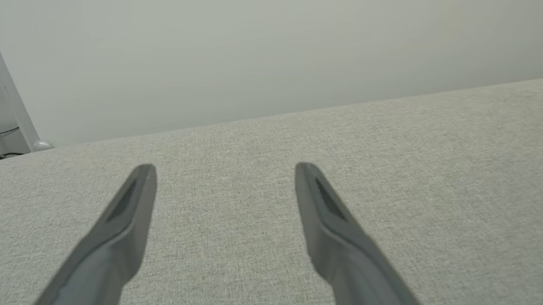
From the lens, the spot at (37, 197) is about 11.7 in away.
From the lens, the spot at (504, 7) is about 24.9 in away.
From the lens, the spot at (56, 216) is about 10.7 in away.
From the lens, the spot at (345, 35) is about 24.0 in away.
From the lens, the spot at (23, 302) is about 8.0 in away.
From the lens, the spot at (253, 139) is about 14.3 in away.
